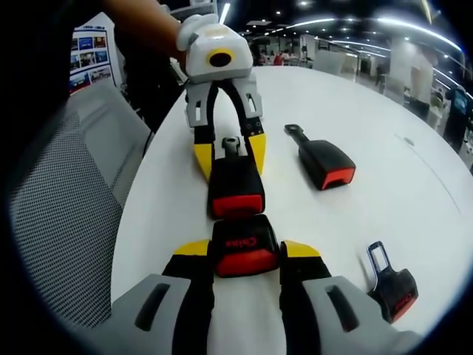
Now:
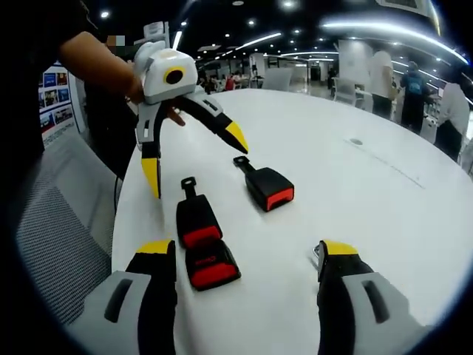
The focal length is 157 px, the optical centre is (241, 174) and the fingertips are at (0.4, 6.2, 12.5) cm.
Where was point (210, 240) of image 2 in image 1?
[249, 212]
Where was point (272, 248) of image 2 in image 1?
[322, 235]
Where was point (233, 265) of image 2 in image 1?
[277, 254]
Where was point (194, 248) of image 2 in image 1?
[226, 219]
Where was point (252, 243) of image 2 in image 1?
[300, 225]
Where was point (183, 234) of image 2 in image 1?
[214, 199]
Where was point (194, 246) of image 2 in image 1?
[226, 216]
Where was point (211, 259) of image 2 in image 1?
[250, 242]
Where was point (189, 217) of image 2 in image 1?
[227, 180]
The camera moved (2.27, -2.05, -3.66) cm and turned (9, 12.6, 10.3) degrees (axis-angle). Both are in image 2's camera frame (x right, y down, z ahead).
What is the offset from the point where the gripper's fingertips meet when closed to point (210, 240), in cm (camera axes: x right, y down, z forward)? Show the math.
In image 1: (249, 212)
Lens distortion: too large to triangulate
Estimated depth ≈ 16.2 cm
Right of the camera ≈ -3.5 cm
Down from the camera ≈ 7.4 cm
Offset = (right, down, depth) - fingertips = (-3.5, 7.4, 16.2) - (0.4, 6.2, 12.5) = (-3.9, 1.2, 3.7) cm
Would closing now pinch that exact spot? no
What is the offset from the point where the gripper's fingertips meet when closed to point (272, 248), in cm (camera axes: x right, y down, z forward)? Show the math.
In image 1: (322, 235)
Lens distortion: too large to triangulate
Estimated depth ≈ 16.7 cm
Right of the camera ≈ 3.6 cm
Down from the camera ≈ 8.7 cm
Offset = (right, down, depth) - fingertips = (3.6, 8.7, 16.7) - (0.4, 6.2, 12.5) = (3.2, 2.5, 4.2) cm
Would closing now pinch that exact spot? no
